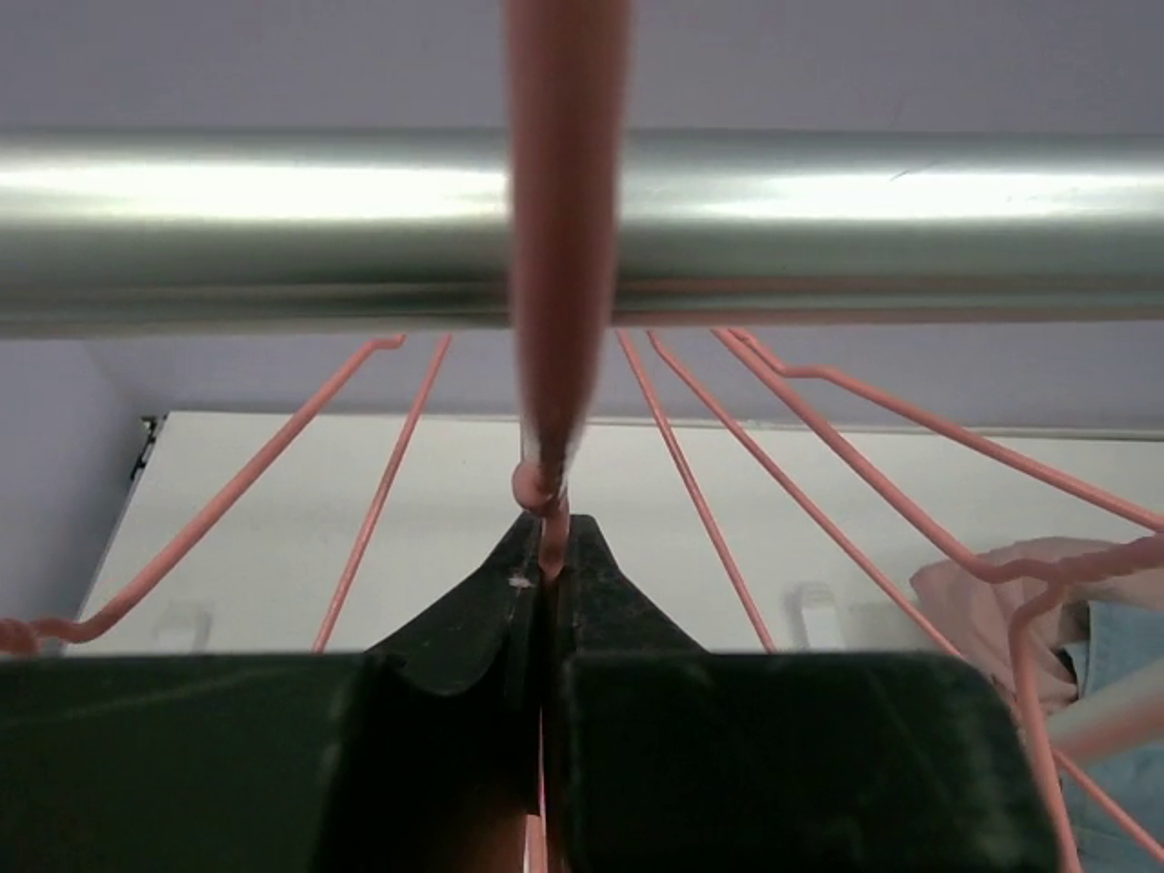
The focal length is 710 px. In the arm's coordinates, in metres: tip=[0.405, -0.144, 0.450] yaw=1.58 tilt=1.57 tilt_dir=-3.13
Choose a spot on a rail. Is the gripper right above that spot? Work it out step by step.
Rail: at (875, 224)
Where the gripper would land: (545, 864)
Gap right in the picture ~ 0.031 m
Gap up in the picture ~ -0.019 m (measured parallel to the ground, though from here the point appears above the landing spot)
Picture right, in the arm's axes = (cos(yaw), sin(yaw)) = (cos(1.58), sin(1.58)) = (-0.009, 1.000)
Picture up, in the arm's axes = (-sin(yaw), cos(yaw)) = (-1.000, -0.009)
Move = gap right * picture right + gap up * picture up = 0.031 * (-0.009, 1.000) + (-0.019) * (-1.000, -0.009) = (0.019, 0.031) m
Goal = tip + move = (0.405, -0.144) + (0.019, 0.031) = (0.424, -0.113) m
Distance to move = sqrt(0.019**2 + 0.031**2) = 0.036 m
Lined up (within 0.02 m)? 0.036 >= 0.02, so no
